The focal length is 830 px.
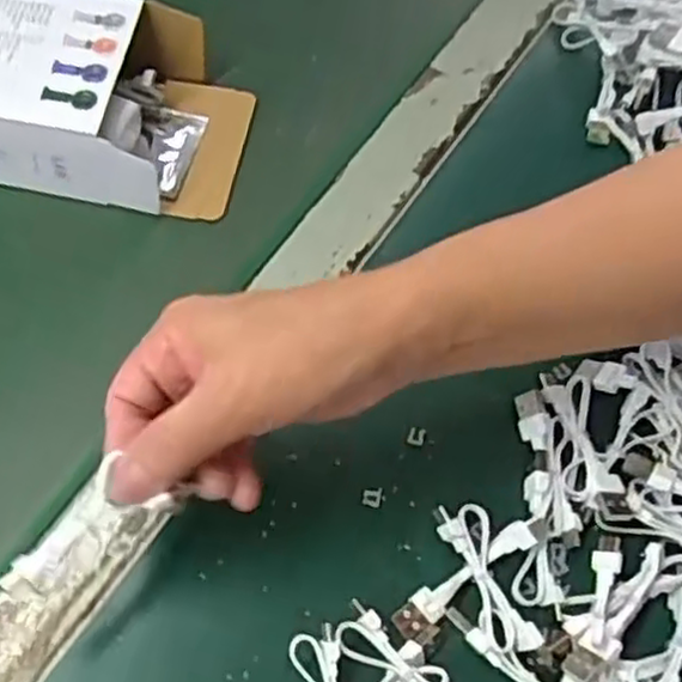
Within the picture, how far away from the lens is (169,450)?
0.295m

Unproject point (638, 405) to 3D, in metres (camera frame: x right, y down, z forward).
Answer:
(0.136, 0.033, 0.413)

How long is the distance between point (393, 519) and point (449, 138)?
0.762 feet

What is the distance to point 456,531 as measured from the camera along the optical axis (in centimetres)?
36.5

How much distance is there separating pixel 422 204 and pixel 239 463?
8.65 inches

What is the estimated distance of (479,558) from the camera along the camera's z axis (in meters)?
0.367

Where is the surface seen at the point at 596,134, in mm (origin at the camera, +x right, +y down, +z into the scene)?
(139, -112, 509)

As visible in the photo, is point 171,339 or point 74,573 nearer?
point 171,339

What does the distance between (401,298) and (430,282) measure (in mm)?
11

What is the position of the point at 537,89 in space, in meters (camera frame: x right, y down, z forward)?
(0.109, -0.142, 0.523)

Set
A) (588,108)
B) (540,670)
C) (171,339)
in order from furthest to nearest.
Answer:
(588,108), (540,670), (171,339)

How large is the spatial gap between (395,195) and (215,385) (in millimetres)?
221

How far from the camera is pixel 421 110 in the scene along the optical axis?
1.668ft

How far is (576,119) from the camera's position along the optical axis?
0.517 m

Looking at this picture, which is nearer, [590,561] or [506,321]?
[506,321]

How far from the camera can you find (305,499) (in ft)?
1.257

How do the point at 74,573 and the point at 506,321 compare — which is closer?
the point at 506,321

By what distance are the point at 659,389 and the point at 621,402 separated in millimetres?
17

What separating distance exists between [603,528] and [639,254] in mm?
135

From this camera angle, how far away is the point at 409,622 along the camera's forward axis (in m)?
0.357

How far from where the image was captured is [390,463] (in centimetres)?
39.8

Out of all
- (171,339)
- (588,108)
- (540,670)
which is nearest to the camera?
(171,339)

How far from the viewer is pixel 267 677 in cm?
34.1
